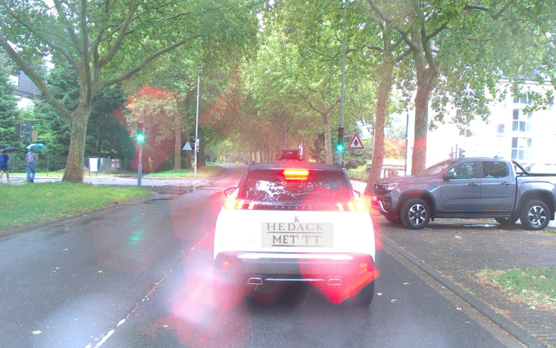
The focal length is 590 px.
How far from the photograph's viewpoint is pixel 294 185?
598 cm

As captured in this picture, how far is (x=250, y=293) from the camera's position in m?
5.90

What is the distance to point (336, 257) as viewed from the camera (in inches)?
235

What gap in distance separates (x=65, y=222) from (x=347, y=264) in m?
10.8

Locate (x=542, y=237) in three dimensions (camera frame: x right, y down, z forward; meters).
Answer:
(6.15, 1.41, 13.41)

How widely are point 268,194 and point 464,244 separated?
7107mm

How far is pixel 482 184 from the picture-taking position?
1495cm

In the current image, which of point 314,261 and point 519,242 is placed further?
point 519,242

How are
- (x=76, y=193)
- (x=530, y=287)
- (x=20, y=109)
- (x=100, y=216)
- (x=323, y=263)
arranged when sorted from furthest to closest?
(x=20, y=109), (x=76, y=193), (x=100, y=216), (x=530, y=287), (x=323, y=263)

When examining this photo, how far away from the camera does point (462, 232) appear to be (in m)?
13.9

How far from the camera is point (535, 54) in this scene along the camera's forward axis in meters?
18.0

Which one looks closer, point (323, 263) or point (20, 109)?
point (323, 263)

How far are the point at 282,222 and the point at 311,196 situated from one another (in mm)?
384

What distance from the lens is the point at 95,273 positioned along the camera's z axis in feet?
27.0

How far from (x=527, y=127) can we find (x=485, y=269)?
50148 mm

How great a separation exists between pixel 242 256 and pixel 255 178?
77cm

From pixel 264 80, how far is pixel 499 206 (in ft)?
107

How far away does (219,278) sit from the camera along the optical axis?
5.95 meters

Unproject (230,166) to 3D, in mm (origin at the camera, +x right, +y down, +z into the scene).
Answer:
(-479, -67, 5998)

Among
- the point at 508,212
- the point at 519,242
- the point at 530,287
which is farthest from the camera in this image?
the point at 508,212

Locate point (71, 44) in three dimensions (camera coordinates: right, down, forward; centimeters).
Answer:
(-1037, -617, 2994)

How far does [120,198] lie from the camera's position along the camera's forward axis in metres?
21.5

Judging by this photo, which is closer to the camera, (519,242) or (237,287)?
(237,287)
